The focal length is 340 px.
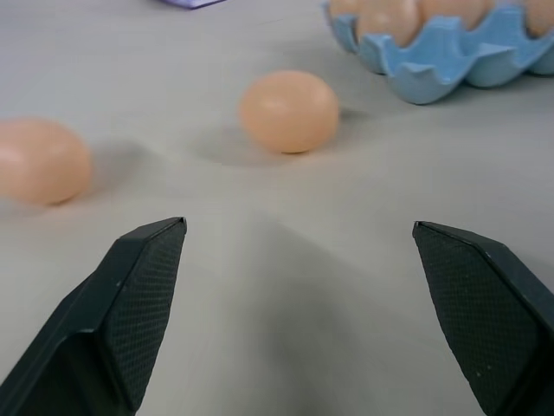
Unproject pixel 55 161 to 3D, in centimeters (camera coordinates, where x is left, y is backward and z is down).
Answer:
(10.2, -15.7, -2.2)

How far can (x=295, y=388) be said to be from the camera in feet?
0.314

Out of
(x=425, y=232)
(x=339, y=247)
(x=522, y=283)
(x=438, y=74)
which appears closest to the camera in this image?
(x=522, y=283)

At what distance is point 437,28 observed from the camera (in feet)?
0.686

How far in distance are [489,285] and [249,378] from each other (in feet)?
0.220

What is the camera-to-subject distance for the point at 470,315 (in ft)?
0.243

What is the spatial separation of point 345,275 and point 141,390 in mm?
75

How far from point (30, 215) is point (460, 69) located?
24.7 centimetres

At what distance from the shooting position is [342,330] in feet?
0.348

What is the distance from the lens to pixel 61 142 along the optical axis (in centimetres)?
15.6

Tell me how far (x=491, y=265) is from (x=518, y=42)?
0.679 feet

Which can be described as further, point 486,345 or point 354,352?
point 354,352

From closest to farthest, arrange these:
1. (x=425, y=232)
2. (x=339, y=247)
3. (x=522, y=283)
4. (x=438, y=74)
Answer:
(x=522, y=283) < (x=425, y=232) < (x=339, y=247) < (x=438, y=74)

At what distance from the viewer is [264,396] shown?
94 mm

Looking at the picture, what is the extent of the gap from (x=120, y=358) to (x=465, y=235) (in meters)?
0.080

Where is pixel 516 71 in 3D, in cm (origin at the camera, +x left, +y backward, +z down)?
(-14.1, -19.7, -8.1)

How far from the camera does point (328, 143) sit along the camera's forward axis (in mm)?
185

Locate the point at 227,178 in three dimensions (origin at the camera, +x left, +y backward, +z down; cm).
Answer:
(2.4, -17.1, -1.5)

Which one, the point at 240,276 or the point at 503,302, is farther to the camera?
the point at 240,276

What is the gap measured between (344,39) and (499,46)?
112 millimetres

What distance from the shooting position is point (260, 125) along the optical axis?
0.173 meters

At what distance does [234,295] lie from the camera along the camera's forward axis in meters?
0.117

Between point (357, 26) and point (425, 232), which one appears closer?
point (425, 232)
